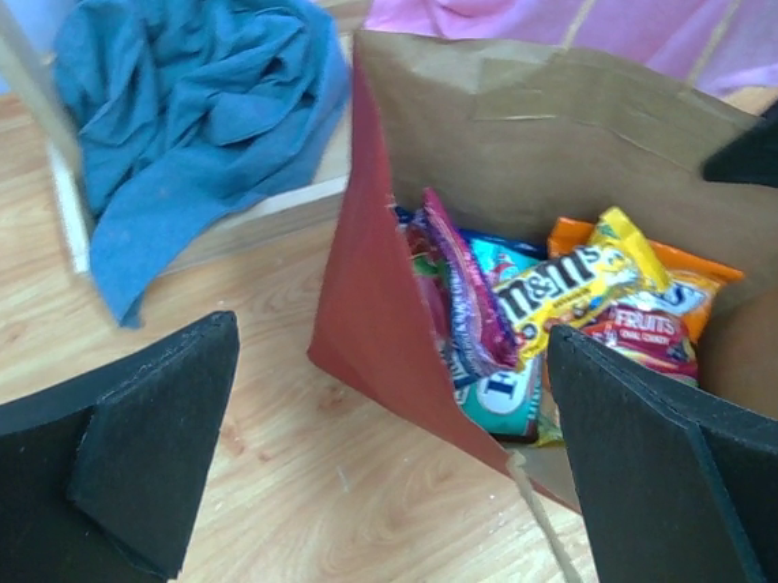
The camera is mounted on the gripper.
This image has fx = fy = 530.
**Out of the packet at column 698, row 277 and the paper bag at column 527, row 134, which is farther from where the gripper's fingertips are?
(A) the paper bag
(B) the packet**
(B) the packet

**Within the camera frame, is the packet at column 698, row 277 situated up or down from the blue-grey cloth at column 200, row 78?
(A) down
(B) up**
(A) down

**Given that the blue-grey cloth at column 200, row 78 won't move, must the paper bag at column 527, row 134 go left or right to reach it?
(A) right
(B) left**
(B) left

